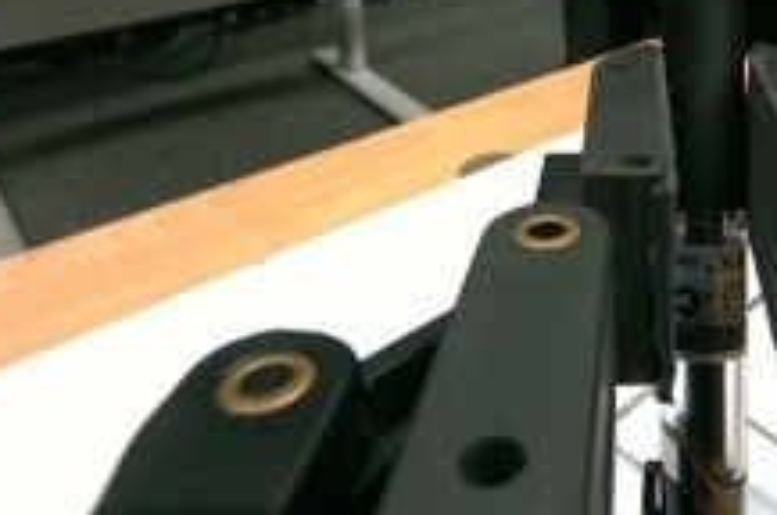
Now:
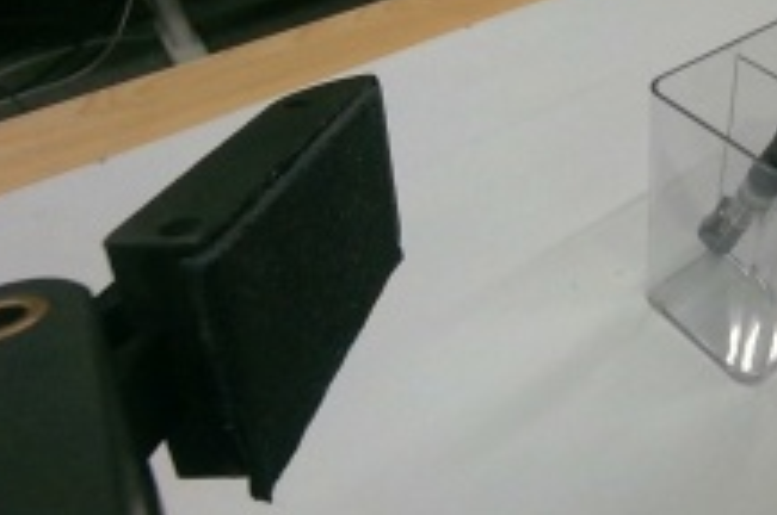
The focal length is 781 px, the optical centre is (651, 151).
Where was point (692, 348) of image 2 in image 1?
out of view
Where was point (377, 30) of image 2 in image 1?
[141, 256]
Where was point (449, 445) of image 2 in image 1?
out of view
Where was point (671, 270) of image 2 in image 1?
out of view
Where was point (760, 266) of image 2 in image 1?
out of view
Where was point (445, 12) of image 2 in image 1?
[238, 227]
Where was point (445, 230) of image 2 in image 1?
out of view
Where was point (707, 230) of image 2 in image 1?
out of view
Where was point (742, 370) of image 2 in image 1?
out of view
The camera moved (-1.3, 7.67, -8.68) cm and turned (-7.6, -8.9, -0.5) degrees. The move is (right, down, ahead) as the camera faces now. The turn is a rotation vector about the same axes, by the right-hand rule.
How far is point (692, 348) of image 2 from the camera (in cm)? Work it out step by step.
Match in image 1: out of view, so can't triangulate
Depth ≈ 29.7 cm
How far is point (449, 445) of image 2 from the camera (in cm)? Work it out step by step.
Match in image 1: out of view, so can't triangulate
Depth ≈ 26.4 cm
